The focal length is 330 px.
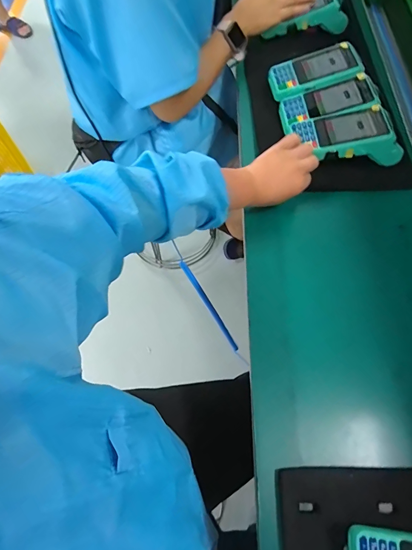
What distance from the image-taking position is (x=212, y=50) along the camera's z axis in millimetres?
626

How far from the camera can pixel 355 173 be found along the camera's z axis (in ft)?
1.743

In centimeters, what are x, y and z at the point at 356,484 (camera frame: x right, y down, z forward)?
(16.4, 22.9, 36.1)

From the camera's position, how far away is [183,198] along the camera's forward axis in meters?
0.379

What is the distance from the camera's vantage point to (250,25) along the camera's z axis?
2.070 feet

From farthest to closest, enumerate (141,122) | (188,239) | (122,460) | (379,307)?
(188,239) → (141,122) → (379,307) → (122,460)

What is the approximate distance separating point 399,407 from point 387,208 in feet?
0.932

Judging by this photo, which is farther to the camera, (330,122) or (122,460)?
(330,122)

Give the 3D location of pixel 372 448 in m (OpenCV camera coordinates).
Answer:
(0.196, 0.204, 0.389)

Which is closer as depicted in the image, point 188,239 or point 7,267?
point 7,267

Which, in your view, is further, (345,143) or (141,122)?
(141,122)

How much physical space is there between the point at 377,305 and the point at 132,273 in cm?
102.7

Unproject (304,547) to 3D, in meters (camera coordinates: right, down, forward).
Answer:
(0.103, 0.286, 0.348)

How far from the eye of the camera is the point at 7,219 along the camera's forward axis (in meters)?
0.212

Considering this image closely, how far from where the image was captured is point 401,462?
381 mm

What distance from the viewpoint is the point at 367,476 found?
0.367 meters

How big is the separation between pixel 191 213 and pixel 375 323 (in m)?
0.301

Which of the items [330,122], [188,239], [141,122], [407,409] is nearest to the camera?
[407,409]

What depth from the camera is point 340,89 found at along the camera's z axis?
1.826 ft

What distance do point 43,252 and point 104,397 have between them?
106mm

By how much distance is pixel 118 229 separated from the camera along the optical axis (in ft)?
1.070

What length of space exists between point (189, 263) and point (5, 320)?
47.09 inches

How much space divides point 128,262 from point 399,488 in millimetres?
1139
